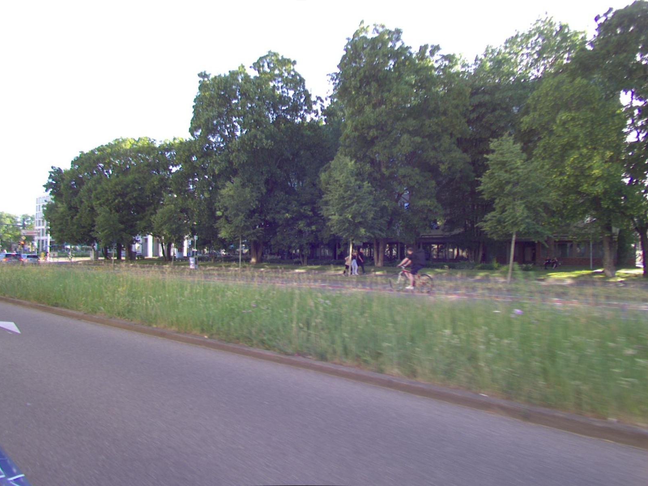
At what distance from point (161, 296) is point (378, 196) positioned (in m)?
20.0

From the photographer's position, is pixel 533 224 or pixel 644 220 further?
pixel 644 220

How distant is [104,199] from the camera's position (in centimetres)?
4205

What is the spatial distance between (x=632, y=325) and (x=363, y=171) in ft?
78.9

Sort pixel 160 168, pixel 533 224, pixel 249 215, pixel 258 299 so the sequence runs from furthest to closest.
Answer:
pixel 160 168
pixel 249 215
pixel 533 224
pixel 258 299

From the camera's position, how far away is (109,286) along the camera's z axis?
1020cm

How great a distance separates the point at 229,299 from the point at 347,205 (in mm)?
16160

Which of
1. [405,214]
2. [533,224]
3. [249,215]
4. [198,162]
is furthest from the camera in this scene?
[198,162]

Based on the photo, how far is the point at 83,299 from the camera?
902cm

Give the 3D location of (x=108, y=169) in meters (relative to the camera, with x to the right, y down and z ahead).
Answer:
(-27.43, -9.03, 49.97)

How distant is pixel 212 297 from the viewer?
8737mm

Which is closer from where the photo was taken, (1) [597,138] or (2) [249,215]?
(1) [597,138]

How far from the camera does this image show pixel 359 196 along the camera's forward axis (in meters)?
23.9

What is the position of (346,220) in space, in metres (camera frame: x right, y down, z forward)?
(1.31, -1.29, 23.45)

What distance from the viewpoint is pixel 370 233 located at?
24.7 m

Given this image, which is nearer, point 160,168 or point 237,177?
point 237,177

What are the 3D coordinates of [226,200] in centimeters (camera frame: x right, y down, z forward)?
(-731, -308, 2985)

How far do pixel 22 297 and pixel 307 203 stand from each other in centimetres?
2561

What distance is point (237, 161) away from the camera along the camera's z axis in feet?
106

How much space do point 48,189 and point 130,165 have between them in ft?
46.4

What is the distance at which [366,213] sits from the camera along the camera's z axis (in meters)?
23.6

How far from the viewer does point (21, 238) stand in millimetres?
54561

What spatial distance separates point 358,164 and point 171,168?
25.3 meters
